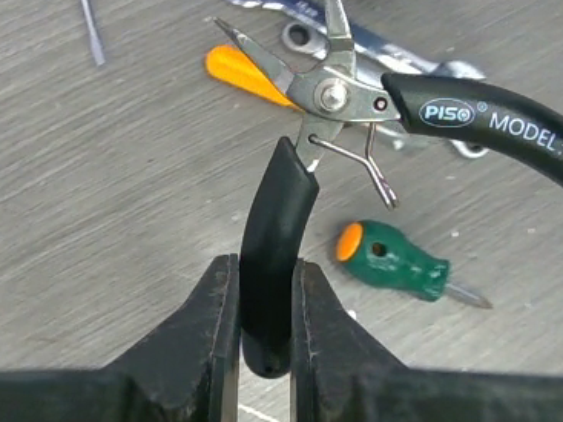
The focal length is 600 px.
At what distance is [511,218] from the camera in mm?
363

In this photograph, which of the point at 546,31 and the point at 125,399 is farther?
the point at 546,31

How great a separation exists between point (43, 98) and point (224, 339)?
0.27 metres

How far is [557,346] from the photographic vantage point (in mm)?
359

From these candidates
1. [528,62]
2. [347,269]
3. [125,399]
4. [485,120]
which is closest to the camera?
[125,399]

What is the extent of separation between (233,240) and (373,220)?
0.266 ft

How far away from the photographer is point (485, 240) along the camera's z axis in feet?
1.18

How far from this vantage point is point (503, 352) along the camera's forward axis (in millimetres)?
353

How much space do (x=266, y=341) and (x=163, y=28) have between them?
0.804 ft

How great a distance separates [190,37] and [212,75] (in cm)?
2.5

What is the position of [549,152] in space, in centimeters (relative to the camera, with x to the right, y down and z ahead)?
(5.8, -1.3, 13.1)

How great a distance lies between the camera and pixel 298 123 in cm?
34.5

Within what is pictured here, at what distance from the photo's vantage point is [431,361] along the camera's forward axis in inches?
13.54

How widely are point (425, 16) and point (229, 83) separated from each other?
0.13 meters

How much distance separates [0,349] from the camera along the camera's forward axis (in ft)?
0.99

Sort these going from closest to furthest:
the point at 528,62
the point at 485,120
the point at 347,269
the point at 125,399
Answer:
the point at 125,399
the point at 485,120
the point at 347,269
the point at 528,62

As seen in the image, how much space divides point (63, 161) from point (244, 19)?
0.426 ft

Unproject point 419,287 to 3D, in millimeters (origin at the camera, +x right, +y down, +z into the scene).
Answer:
(73, 40, 320)

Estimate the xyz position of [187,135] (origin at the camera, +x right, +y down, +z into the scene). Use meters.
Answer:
(-0.052, -0.042, 0.332)

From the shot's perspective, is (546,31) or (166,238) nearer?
(166,238)

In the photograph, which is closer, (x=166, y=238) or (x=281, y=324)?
(x=281, y=324)

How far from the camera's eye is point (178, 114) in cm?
33.2

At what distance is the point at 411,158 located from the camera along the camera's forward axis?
1.166ft
